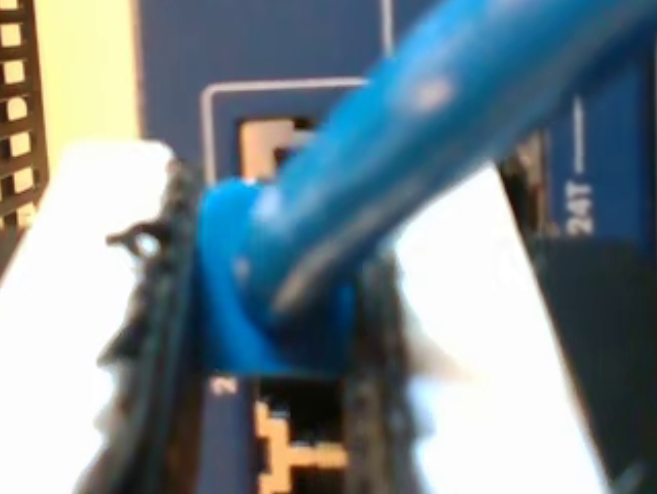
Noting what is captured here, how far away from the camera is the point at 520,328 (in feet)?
0.260

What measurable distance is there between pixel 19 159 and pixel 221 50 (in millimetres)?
408

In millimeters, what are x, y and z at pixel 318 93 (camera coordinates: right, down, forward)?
(-1, -13, 107)

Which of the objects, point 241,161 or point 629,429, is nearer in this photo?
point 629,429

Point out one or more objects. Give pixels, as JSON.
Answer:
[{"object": "small blue plug", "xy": [256, 280]}]

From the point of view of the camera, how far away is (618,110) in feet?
0.342

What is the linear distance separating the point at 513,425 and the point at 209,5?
5.2 centimetres

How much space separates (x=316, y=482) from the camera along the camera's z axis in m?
0.114

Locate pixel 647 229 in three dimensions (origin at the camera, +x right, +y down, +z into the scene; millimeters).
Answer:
(27, -1, 106)

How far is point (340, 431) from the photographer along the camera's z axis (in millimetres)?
113

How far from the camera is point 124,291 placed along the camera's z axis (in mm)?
84

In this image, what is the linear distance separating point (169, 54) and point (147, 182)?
1.5 cm

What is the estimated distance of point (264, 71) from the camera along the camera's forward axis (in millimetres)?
107

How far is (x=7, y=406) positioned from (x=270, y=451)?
0.044 m

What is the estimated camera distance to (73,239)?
0.296 feet

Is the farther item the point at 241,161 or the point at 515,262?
the point at 241,161

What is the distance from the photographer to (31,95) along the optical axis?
20.15 inches

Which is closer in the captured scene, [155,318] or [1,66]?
[155,318]
